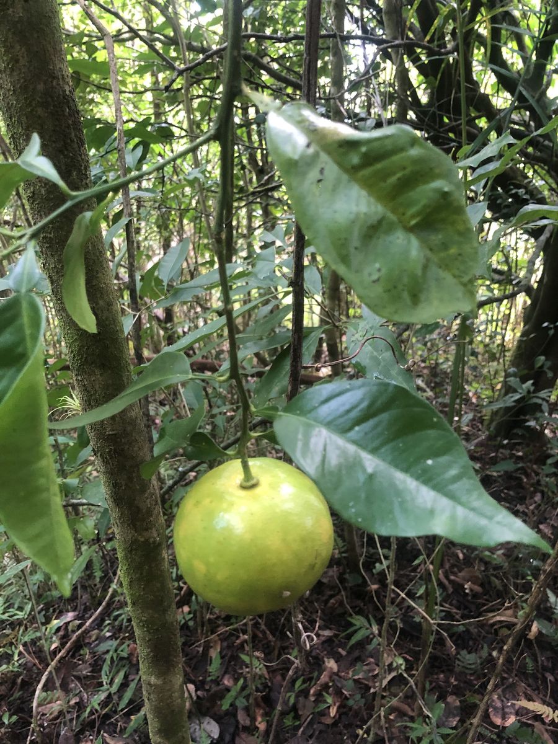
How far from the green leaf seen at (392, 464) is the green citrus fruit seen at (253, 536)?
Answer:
The green citrus fruit seen at (253, 536) and the green leaf seen at (392, 464) sit about 0.078 meters from each other.
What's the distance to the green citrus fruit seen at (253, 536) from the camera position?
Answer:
The distance between the lens and the green citrus fruit seen at (253, 536) is 0.287 meters.
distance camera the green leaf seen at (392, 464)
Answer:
From the look of it, the green leaf seen at (392, 464) is 0.252 meters from the camera.
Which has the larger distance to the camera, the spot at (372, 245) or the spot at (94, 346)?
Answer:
Of the spot at (372, 245) and the spot at (94, 346), the more distant from the viewpoint is the spot at (94, 346).
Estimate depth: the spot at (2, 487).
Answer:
The z-distance from the camera to the spot at (2, 487) is 0.234 meters.
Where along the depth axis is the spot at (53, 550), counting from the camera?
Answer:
The spot at (53, 550) lies at roughly 0.236 meters from the camera.
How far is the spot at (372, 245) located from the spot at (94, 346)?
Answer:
Measured point to point, the spot at (372, 245) and the spot at (94, 346) are 0.223 meters apart.
